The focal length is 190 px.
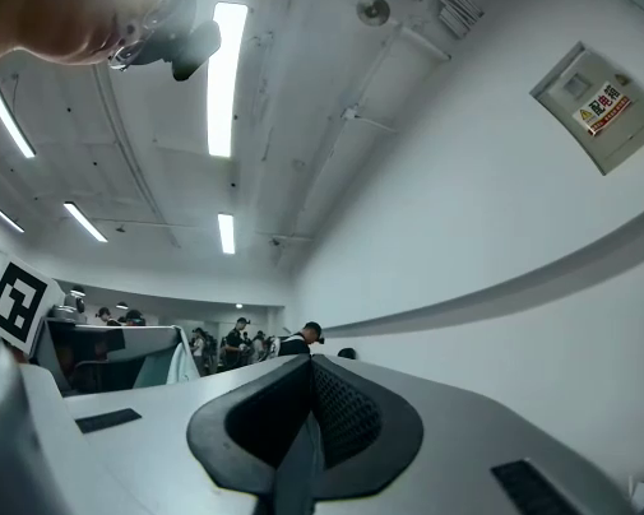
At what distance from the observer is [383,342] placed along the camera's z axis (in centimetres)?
170.8

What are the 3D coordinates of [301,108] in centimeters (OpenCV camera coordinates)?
(-19.4, -145.4, 160.4)

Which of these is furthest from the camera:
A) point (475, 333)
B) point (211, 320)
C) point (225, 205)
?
point (211, 320)

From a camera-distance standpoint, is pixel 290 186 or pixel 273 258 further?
pixel 273 258

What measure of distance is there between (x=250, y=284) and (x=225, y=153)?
10.662 ft

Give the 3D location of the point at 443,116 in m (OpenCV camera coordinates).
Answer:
(0.868, -1.005, 1.065)

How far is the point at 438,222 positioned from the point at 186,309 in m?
6.073

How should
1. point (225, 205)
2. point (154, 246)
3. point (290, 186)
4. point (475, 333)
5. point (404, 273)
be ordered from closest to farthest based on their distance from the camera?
point (475, 333) → point (404, 273) → point (290, 186) → point (225, 205) → point (154, 246)

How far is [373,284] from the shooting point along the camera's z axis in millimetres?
1734

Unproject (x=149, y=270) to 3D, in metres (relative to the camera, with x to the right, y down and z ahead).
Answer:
(-3.816, 0.295, 3.408)

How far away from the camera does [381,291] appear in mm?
1606

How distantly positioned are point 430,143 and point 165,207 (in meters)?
3.899

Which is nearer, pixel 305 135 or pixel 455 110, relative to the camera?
pixel 455 110

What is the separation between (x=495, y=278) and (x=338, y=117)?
1.877 m

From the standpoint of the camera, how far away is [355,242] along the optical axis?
211.2 centimetres

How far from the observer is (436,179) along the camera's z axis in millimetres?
1154

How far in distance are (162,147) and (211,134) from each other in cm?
124.0

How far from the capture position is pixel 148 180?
217.6 centimetres

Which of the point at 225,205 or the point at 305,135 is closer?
the point at 305,135

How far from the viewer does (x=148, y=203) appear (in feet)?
8.069

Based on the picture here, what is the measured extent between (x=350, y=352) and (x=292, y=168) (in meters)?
2.370

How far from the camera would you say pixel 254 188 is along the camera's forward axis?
8.320 ft

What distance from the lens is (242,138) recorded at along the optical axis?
6.064 ft
